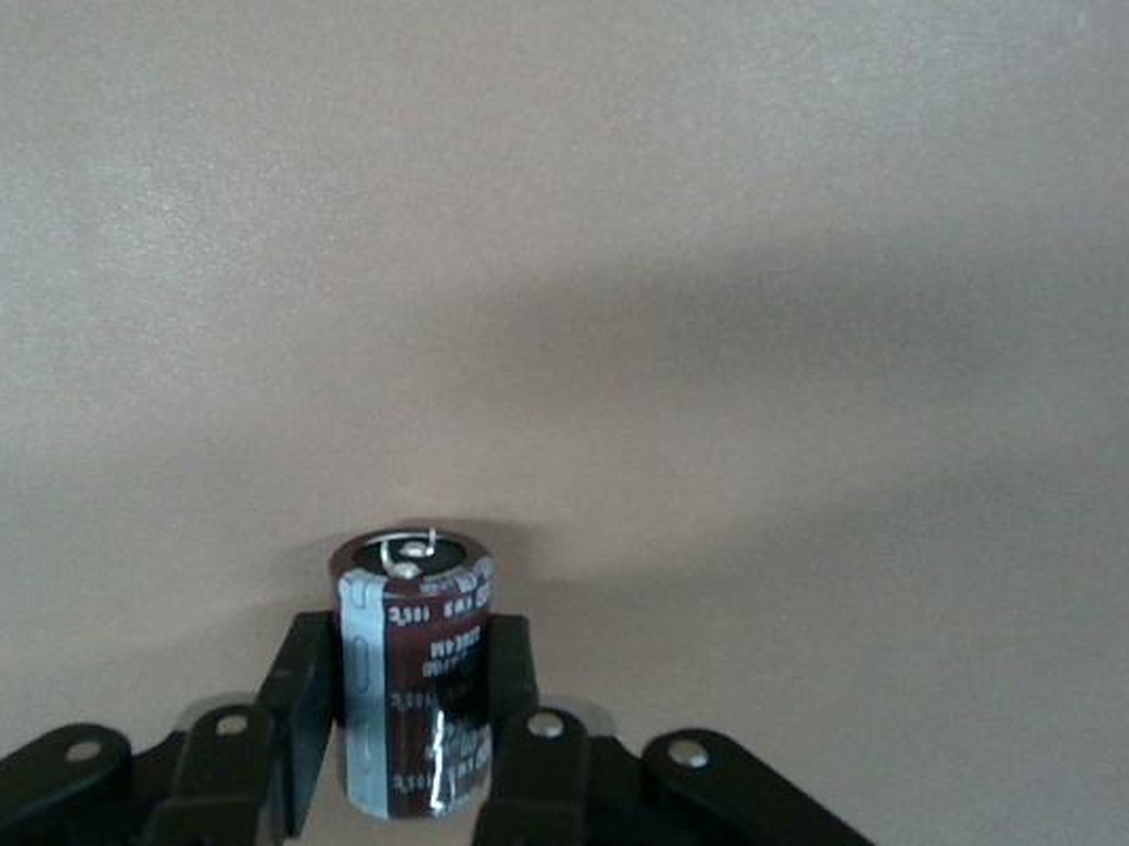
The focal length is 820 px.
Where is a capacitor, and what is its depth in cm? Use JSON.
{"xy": [413, 584], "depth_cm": 14.3}
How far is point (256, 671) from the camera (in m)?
0.183
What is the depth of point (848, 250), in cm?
16.8
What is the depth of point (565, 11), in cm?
16.3
